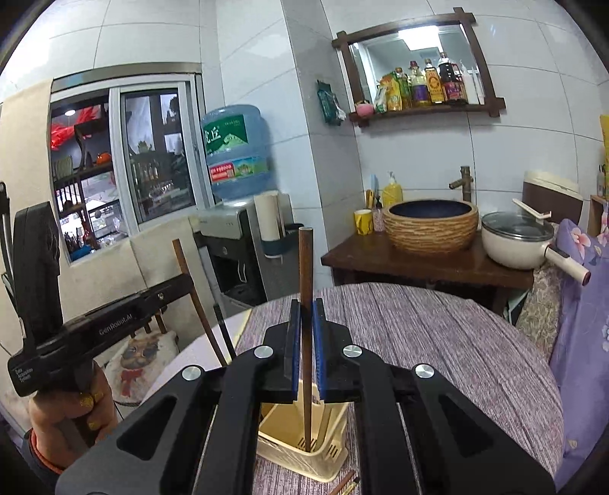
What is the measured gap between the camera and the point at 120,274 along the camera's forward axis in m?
0.717

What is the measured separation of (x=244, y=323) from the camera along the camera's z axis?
1.805ft

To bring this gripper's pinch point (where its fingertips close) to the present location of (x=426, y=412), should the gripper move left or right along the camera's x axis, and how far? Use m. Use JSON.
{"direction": "right", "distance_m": 0.034}

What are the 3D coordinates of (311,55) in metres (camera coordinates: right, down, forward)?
(0.028, -0.840, 0.783)

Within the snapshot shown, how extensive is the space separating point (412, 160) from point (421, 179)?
98 mm

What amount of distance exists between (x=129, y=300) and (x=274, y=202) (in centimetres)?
70.9

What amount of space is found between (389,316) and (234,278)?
0.791 metres

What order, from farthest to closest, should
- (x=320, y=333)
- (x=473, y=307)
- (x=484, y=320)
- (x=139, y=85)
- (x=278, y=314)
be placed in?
(x=139, y=85)
(x=278, y=314)
(x=473, y=307)
(x=484, y=320)
(x=320, y=333)

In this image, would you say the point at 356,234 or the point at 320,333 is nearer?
the point at 320,333

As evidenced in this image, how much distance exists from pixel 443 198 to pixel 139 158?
4.561 feet

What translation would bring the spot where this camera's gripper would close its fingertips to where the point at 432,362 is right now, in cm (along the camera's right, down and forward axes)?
(22.4, 16.9, 20.2)

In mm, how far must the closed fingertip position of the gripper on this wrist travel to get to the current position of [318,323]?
32

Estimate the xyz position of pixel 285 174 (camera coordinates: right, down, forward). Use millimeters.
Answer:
(-83, -299, 951)

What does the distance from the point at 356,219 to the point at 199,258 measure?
0.758 metres

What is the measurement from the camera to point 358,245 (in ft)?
3.115

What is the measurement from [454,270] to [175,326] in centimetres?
111.1

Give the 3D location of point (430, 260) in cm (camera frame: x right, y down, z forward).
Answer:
(41.1, 4.8, 69.1)

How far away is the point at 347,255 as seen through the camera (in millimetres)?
873

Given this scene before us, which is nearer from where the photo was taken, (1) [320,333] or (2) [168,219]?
(1) [320,333]

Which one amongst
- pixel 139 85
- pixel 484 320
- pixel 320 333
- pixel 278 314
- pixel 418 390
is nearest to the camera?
pixel 418 390

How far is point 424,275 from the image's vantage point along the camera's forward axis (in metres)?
0.658

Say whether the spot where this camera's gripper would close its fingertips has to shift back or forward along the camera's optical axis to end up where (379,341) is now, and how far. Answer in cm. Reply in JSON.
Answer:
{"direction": "forward", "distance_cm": 28.9}

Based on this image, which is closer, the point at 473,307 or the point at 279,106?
the point at 473,307

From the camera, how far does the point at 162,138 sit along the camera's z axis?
34.18 inches

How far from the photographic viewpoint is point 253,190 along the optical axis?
89.7 cm

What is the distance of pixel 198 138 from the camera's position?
3.167ft

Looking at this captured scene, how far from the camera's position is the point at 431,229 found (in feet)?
2.102
